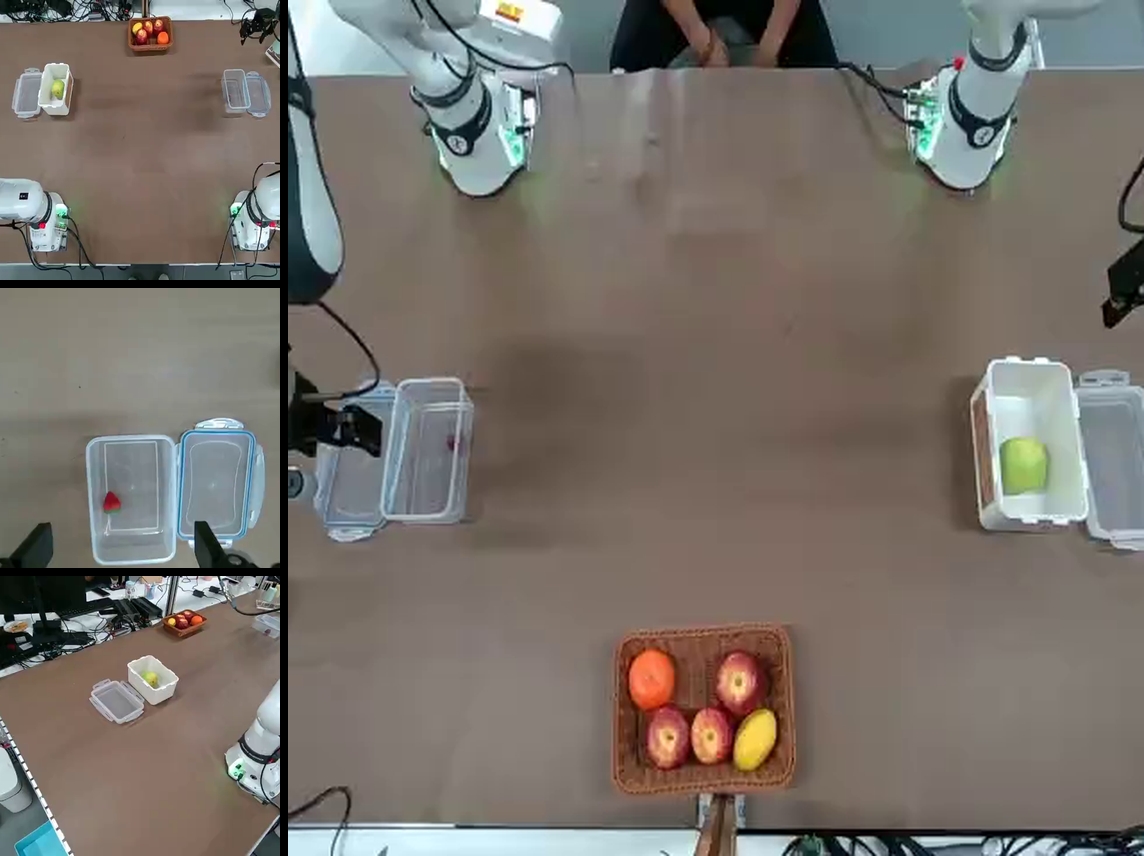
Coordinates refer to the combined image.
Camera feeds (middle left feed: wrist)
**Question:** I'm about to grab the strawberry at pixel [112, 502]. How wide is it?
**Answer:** 1 inch

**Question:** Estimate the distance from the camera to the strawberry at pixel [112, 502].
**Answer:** 16 inches

